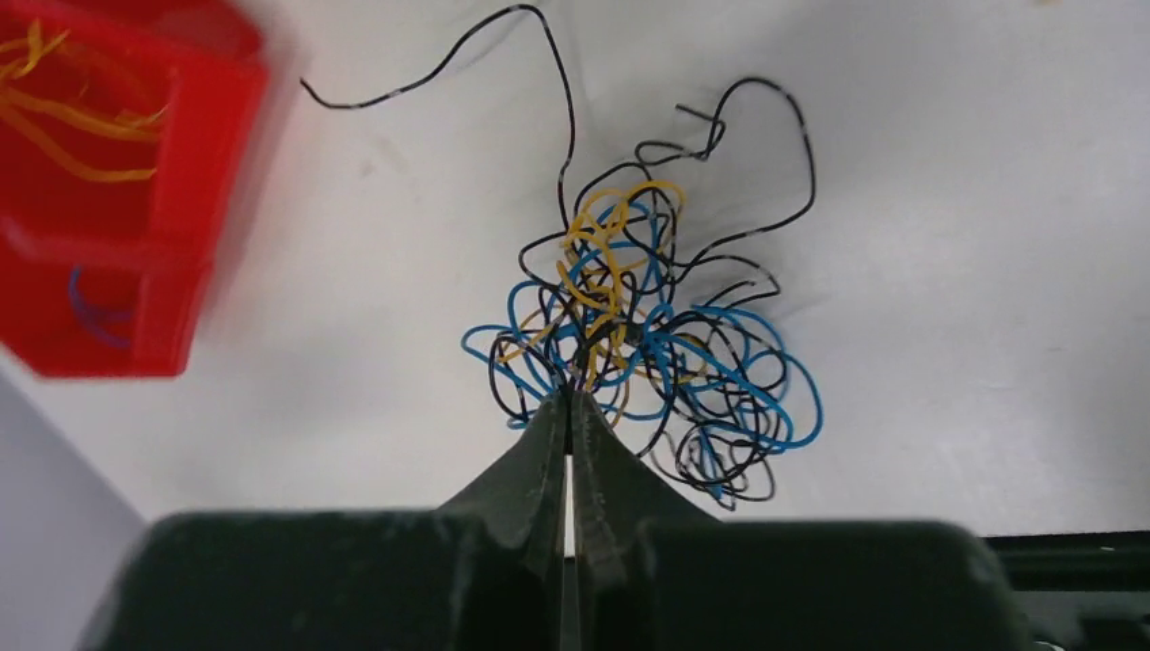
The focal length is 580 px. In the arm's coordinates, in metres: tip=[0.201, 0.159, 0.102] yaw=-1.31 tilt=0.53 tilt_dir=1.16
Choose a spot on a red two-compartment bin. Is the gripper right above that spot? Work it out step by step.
Red two-compartment bin: at (133, 75)
Spot straight below the gripper: (663, 264)
Offset right in the image ≈ -0.254 m
Offset up in the image ≈ 0.051 m
Image right, in the arm's axes = (cos(yaw), sin(yaw)) = (cos(-1.31), sin(-1.31)) = (0.258, -0.966)
Image up, in the arm's axes = (-sin(yaw), cos(yaw)) = (0.966, 0.258)
Move = offset right × image right + offset up × image up = -0.254 × (0.258, -0.966) + 0.051 × (0.966, 0.258) = (-0.016, 0.259) m
New position = tip + move = (0.201, 0.159) + (-0.016, 0.259) = (0.185, 0.418) m
Length of the move = √((-0.016)² + 0.259²) = 0.259 m
Lined up (within 0.02 m)? 0.259 ≥ 0.02, so no
